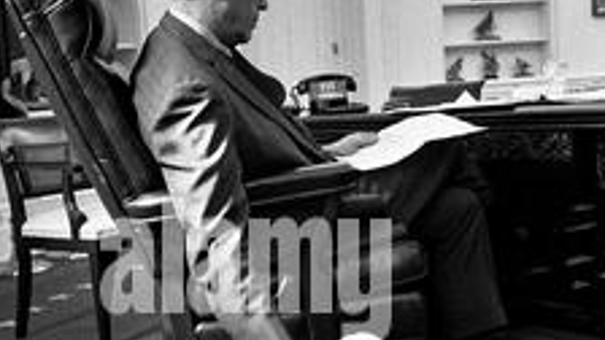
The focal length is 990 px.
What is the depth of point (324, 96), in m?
3.27
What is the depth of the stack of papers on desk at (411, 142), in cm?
202.3
